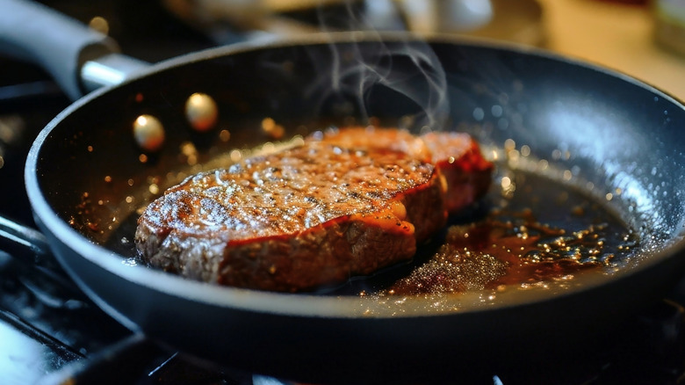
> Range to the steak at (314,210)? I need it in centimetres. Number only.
37.7
